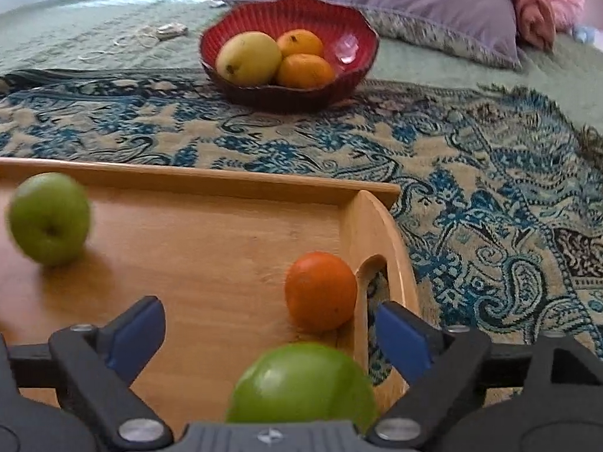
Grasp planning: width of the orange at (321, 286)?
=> 3.6 cm
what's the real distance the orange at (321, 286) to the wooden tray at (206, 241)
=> I'd say 10.1 cm.
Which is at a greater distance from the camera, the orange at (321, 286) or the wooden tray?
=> The wooden tray, by depth.
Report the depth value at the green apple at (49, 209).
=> Roughly 23.6 cm.
